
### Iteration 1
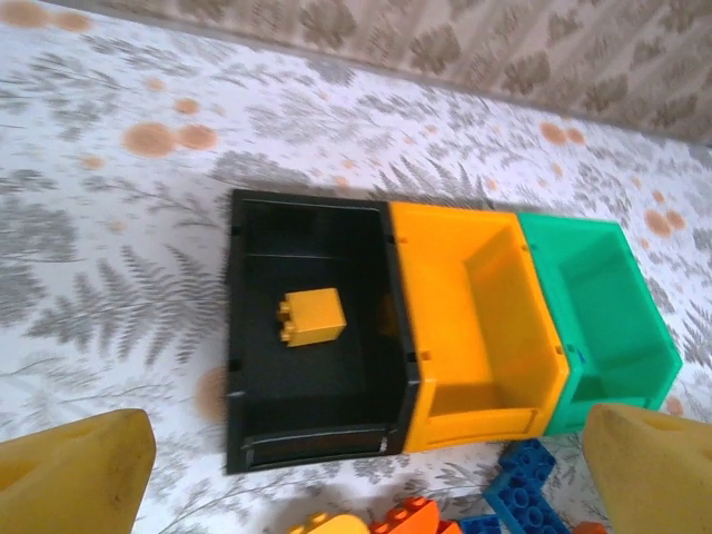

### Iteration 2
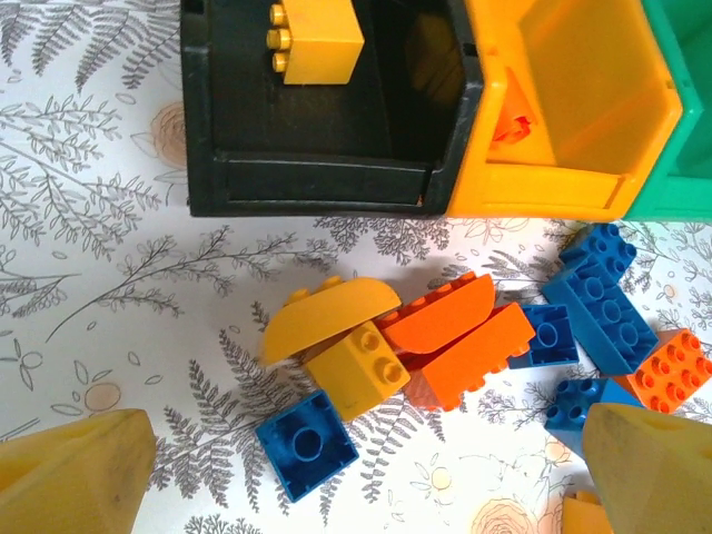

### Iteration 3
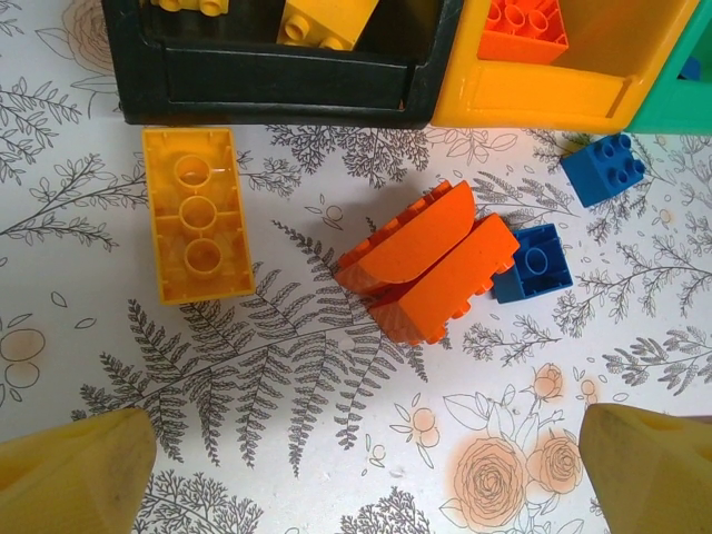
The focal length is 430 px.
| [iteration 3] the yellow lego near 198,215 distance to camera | 15.8 centimetres |
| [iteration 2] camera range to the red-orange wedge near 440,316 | 19.8 centimetres |
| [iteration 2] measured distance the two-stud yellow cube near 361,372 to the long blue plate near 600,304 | 14.9 centimetres |
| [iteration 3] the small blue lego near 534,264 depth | 20.8 centimetres |
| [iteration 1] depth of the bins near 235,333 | 25.6 centimetres |
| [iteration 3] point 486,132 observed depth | 23.7 centimetres |
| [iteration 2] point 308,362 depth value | 19.2 centimetres |
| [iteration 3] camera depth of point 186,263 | 15.0 centimetres |
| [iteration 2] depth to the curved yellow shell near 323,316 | 18.0 centimetres |
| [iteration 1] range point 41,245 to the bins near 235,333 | 18.4 centimetres |
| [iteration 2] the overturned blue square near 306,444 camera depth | 17.5 centimetres |
